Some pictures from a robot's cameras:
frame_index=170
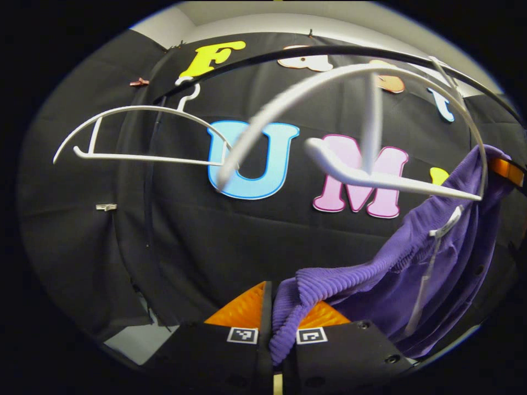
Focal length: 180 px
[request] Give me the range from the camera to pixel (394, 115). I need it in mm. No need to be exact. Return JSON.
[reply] {"answer_mm": 463}
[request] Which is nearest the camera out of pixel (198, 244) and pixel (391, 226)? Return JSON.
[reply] {"answer": "pixel (391, 226)"}
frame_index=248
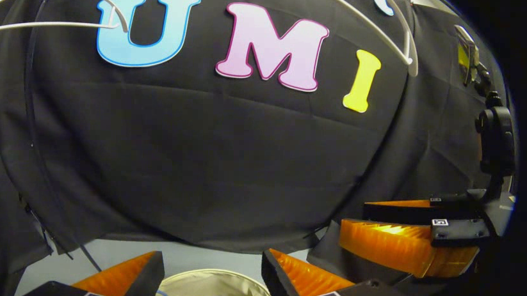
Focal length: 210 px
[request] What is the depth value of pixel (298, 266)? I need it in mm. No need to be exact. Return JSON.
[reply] {"answer_mm": 120}
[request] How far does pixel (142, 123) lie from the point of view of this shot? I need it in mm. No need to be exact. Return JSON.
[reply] {"answer_mm": 496}
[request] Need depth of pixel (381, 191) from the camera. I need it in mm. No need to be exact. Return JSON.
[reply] {"answer_mm": 703}
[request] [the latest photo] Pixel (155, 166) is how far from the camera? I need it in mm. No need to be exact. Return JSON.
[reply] {"answer_mm": 561}
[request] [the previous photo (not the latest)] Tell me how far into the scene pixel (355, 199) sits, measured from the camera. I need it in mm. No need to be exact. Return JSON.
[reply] {"answer_mm": 496}
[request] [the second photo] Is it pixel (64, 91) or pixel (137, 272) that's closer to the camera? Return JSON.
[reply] {"answer": "pixel (137, 272)"}
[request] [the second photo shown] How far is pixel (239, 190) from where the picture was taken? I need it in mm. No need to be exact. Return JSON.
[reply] {"answer_mm": 685}
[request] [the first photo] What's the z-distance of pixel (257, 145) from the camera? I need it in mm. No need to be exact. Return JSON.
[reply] {"answer_mm": 542}
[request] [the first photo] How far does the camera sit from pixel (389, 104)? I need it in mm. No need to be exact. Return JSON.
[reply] {"answer_mm": 462}
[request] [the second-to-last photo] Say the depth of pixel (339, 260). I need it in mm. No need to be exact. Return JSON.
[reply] {"answer_mm": 517}
